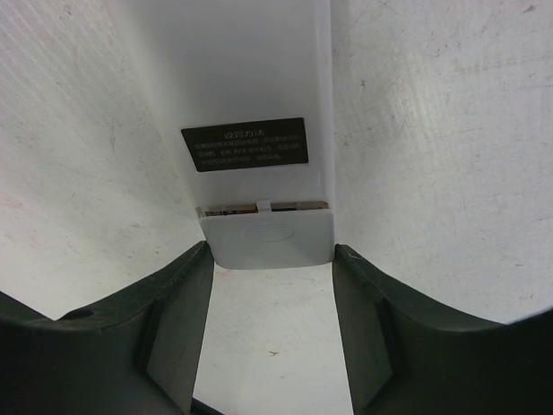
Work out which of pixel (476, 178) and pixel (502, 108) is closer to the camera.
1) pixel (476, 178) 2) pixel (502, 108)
2)
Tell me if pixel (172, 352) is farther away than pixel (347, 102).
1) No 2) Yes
1)
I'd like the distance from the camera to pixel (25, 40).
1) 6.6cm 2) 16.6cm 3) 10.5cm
3)
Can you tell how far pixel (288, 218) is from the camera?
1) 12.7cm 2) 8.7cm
1)
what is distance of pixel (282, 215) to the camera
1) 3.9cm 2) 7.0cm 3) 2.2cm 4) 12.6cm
4)
